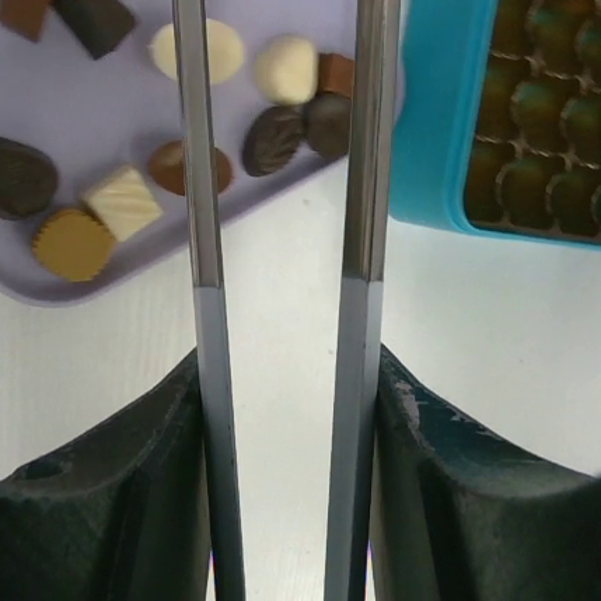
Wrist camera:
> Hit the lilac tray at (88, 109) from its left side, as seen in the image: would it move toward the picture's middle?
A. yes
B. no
A.
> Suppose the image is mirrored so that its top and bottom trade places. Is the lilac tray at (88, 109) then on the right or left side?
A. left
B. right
A.
